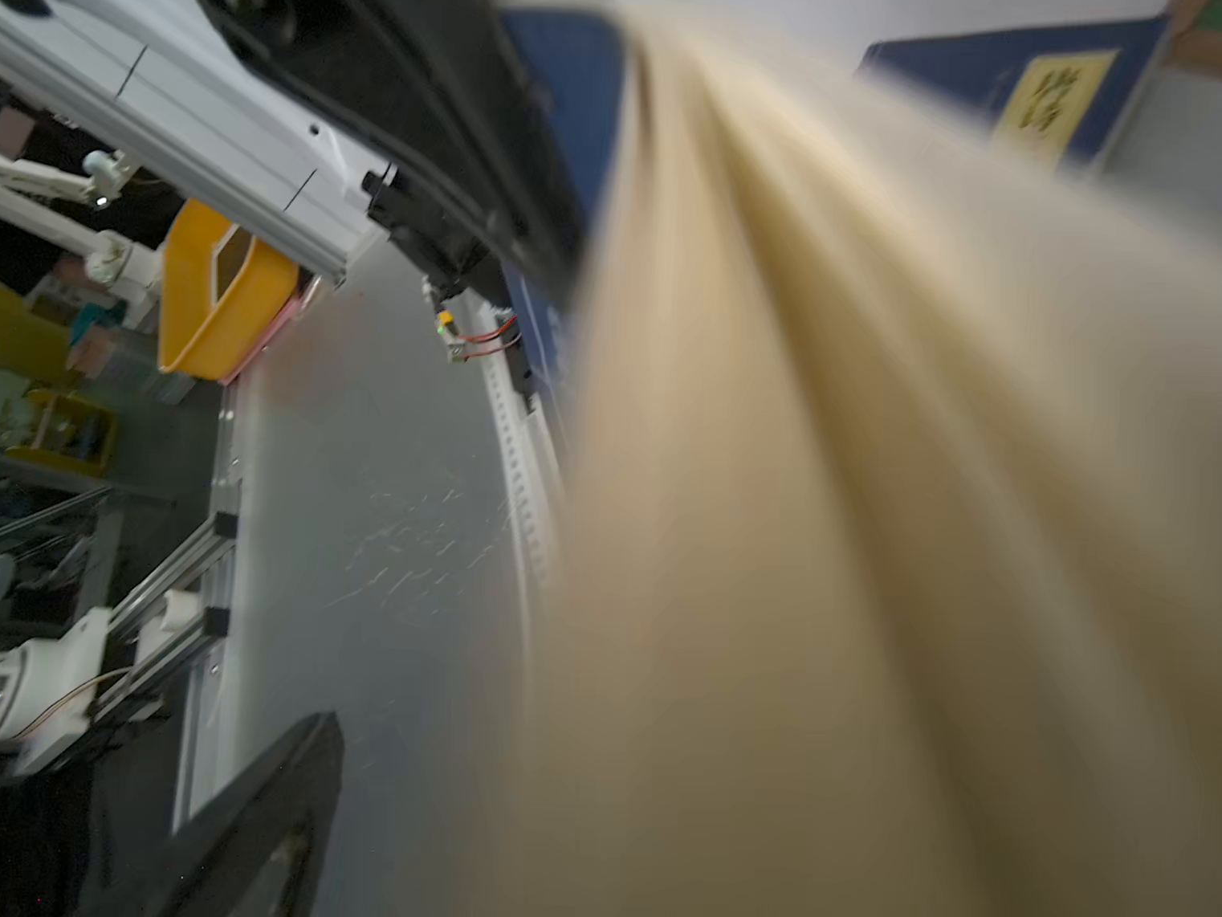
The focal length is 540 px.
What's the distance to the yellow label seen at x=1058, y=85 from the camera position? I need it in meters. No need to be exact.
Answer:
The depth is 0.25 m.
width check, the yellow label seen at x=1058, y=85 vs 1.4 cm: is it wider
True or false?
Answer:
True
